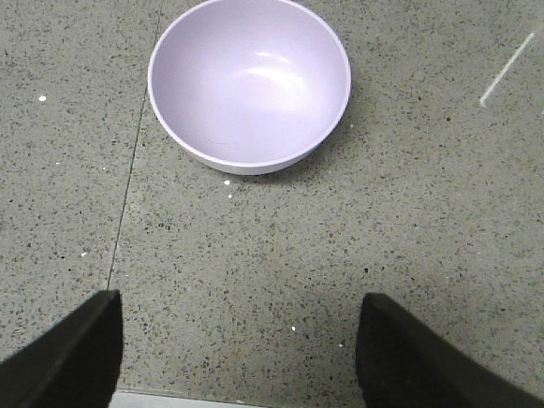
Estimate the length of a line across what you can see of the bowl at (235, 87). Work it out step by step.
True size ≈ 13.2 cm
Edges: (148, 87), (350, 87)
Apparent size = 350 − 148 = 202 px
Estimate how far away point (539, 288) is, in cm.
31.6
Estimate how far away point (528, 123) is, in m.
0.36
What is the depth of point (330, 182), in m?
0.34
